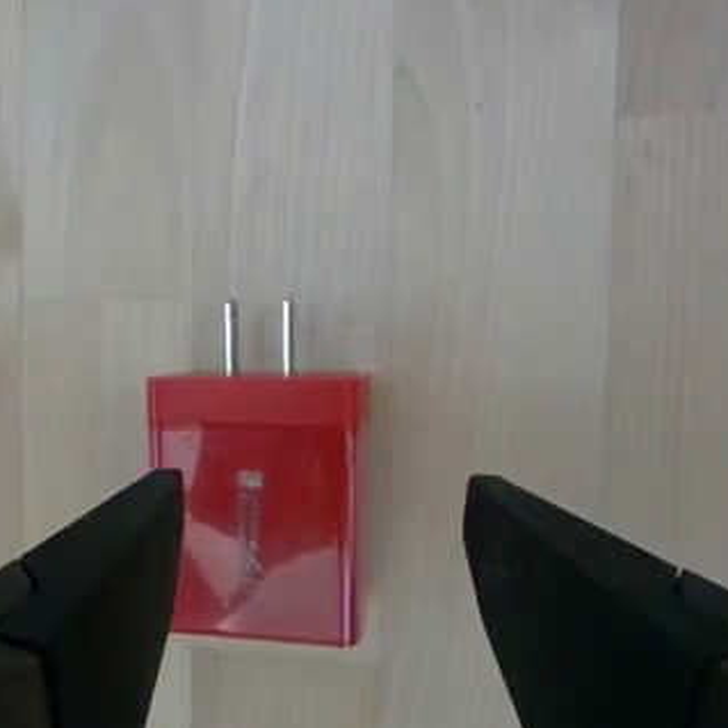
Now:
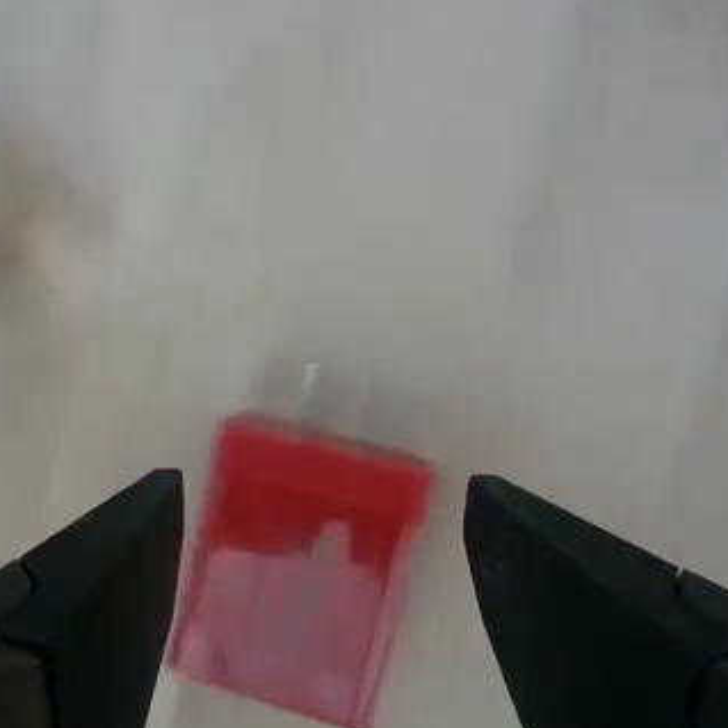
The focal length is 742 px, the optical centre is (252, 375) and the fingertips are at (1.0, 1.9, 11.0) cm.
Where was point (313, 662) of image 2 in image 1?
[286, 586]
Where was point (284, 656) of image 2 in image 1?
[256, 584]
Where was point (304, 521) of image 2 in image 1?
[249, 450]
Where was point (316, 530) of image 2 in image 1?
[262, 456]
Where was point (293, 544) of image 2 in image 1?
[242, 473]
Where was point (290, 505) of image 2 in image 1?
[234, 438]
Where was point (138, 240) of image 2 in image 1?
[47, 226]
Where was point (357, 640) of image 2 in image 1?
[326, 555]
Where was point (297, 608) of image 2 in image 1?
[252, 529]
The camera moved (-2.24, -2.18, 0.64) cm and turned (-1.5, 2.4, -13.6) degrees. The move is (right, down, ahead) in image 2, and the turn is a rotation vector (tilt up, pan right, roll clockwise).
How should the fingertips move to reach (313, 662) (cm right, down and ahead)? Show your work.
Match in image 1: (286, 586)
Lens distortion: small
Without the rotation = (286, 586) rotated by (1.5, -2.4, 13.6) degrees = (207, 564)
Parallax in x = 207 − 313 = -106 px
Pixels from centre = 207 − 252 = -45 px
Depth = (focal length × move right − pixels from centre × move ahead) / parallax = (742 × (-2.24) − (-45) × 0.64) / (-106) = (-1662.08 − (-28.8)) / (-106) = -1633.28 / (-106) = 15.4 cm
Right of the camera = (x − centre x) × depth / focal length = (313 − 252) × 15.4 / 742 = 1.3 cm
Down from the camera = (y − centre y) × depth / focal length = (662 − 375) × 15.4 / 742 = 6.0 cm
From the fingertips = (right, down, depth) − fingertips = (1.3, 6.0, 15.4) − (1.0, 1.9, 11.0) = (0.3, 4.1, 4.4) cm
Between the fingers? no
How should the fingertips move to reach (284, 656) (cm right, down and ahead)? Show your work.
Match in image 1: (256, 584)
Lens distortion: small
Without the rotation = (256, 584) rotated by (1.5, -2.4, 13.6) degrees = (179, 555)
Parallax in x = 179 − 284 = -105 px
Pixels from centre = 179 − 252 = -73 px
Depth = (focal length × move right − pixels from centre × move ahead) / parallax = (742 × (-2.24) − (-73) × 0.64) / (-105) = (-1662.08 − (-46.72)) / (-105) = -1615.36 / (-105) = 15.4 cm
Right of the camera = (x − centre x) × depth / focal length = (284 − 252) × 15.4 / 742 = 0.7 cm
Down from the camera = (y − centre y) × depth / focal length = (656 − 375) × 15.4 / 742 = 5.8 cm
From the fingertips = (right, down, depth) − fingertips = (0.7, 5.8, 15.4) − (1.0, 1.9, 11.0) = (-0.3, 3.9, 4.4) cm
Between the fingers? no
